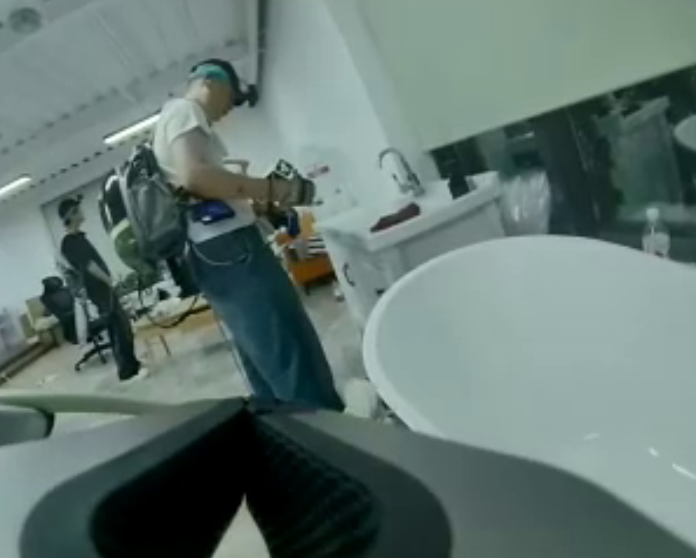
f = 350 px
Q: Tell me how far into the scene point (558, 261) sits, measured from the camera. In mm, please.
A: 951 mm
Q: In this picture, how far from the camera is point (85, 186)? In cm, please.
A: 362.1 cm
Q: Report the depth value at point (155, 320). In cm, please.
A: 271.6 cm
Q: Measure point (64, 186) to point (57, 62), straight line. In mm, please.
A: 2017 mm
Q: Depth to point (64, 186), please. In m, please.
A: 3.506 m
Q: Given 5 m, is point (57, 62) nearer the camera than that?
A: yep
